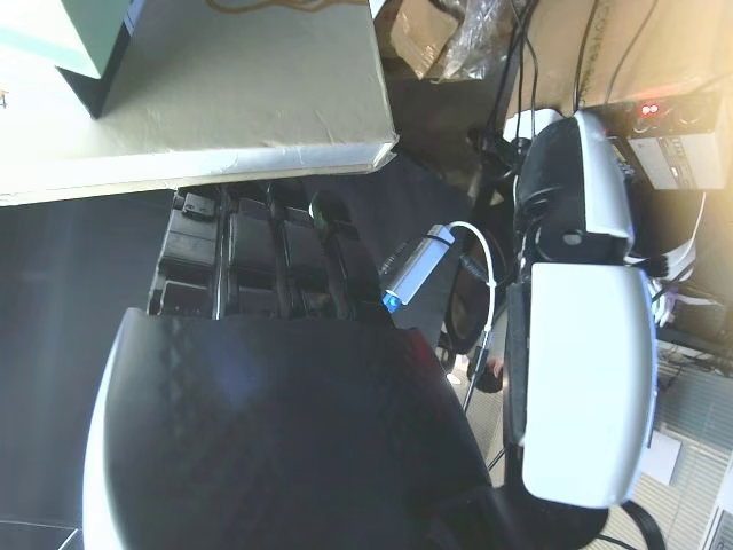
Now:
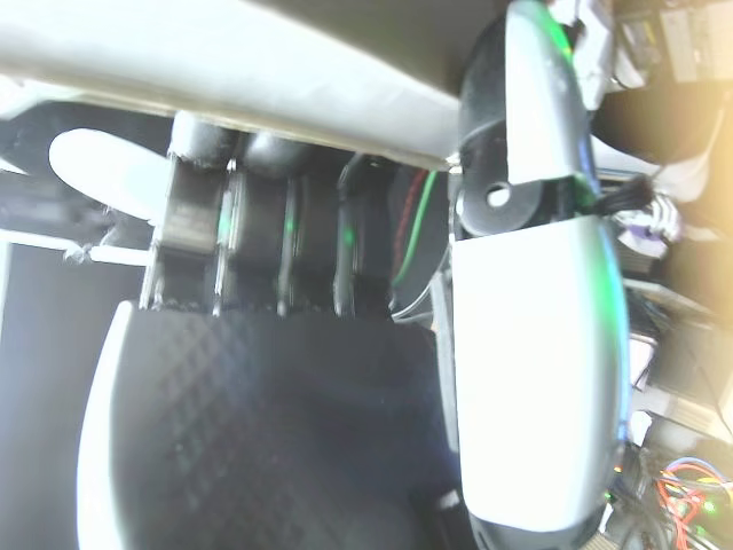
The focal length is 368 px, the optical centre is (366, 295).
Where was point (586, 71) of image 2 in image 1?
hidden
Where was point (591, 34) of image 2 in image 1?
hidden
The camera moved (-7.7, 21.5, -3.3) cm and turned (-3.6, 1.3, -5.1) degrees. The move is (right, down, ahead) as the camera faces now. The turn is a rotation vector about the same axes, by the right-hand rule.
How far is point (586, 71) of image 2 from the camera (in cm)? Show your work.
Same point in image 1: hidden, so can't triangulate
Estimated depth ≈ 64.3 cm
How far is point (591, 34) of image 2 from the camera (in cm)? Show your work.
Same point in image 1: hidden, so can't triangulate
Estimated depth ≈ 60.7 cm
